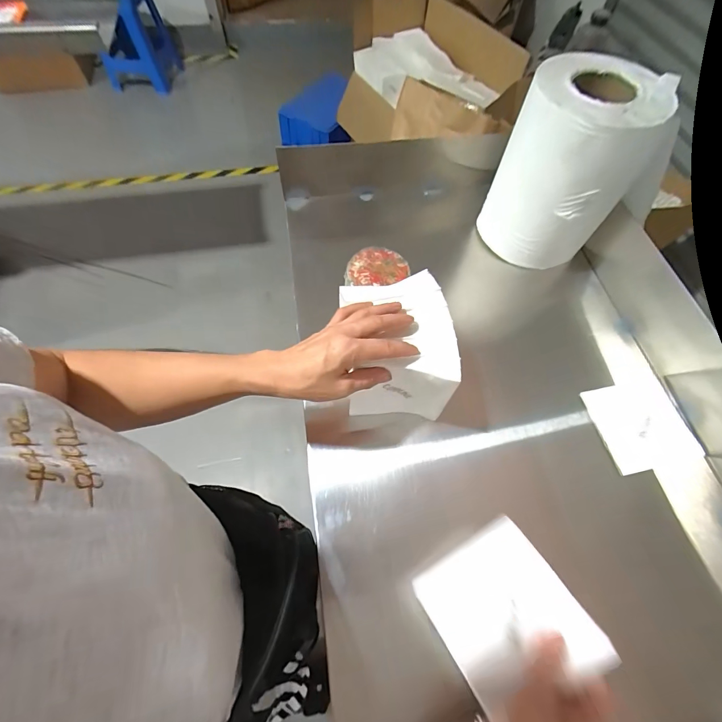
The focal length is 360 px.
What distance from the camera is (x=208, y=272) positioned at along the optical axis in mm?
1812

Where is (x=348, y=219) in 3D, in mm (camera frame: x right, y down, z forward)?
(-26, -284, 731)

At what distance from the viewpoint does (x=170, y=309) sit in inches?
70.57

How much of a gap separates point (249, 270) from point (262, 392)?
1.556 metres

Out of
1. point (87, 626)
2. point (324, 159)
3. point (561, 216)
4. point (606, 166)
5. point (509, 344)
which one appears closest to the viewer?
point (87, 626)

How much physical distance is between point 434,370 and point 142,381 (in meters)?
0.286

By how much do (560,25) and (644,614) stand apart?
281.3cm

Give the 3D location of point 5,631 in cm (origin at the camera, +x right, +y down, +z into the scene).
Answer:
(-13.6, 10.4, 14.0)

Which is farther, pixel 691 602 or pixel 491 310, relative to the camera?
pixel 491 310

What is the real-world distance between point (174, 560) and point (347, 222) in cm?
65.9

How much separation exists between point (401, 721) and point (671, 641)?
1.209 ft

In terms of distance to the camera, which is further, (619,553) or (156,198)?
(156,198)

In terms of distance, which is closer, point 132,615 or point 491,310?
point 132,615

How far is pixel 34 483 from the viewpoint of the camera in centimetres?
17.7

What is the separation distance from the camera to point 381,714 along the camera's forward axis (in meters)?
0.420

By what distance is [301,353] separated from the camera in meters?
0.354

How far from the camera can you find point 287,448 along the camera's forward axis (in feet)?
4.524

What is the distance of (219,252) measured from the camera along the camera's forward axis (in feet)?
6.027

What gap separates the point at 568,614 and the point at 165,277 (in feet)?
6.444

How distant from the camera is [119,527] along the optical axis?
0.660ft

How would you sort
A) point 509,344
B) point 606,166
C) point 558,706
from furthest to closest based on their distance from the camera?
point 509,344 > point 606,166 > point 558,706

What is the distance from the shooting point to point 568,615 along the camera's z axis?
1.020 feet

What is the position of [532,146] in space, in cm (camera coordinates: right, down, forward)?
(23.5, -29.4, 49.9)
